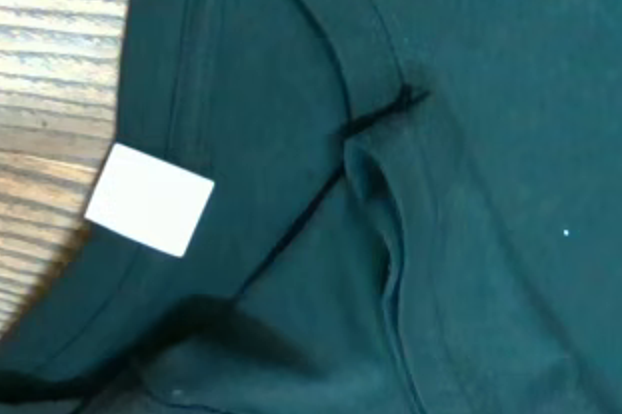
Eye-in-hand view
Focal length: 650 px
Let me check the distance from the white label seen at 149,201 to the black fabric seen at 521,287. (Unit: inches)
5.4 inches or so.
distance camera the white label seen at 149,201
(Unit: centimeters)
I'd estimate 21.7 centimeters.
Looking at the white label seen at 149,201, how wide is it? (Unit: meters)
About 0.036 meters, judging by the image.
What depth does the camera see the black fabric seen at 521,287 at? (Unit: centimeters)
23.8 centimeters from the camera.
